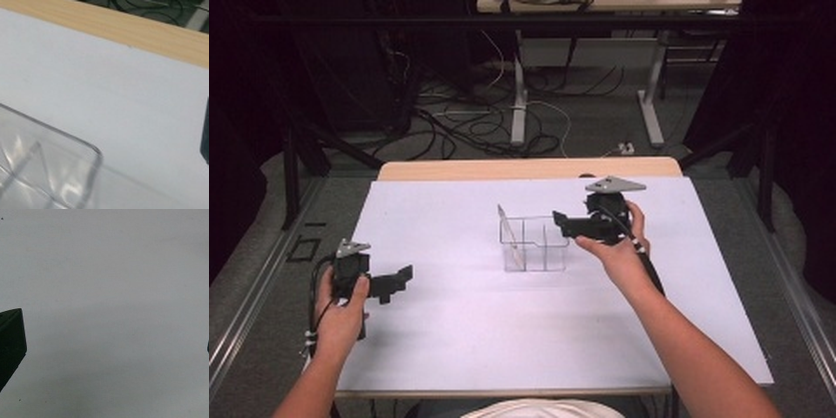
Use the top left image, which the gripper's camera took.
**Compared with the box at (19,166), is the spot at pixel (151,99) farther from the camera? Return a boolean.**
true

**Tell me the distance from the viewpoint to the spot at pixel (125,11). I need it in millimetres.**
Estimated at 1580mm.

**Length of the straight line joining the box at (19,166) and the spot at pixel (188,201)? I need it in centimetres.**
I get 14.3cm.

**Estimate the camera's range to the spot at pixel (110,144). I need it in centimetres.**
Maybe 26.8cm.

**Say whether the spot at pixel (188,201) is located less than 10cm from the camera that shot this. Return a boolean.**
false

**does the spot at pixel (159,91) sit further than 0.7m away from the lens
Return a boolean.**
false

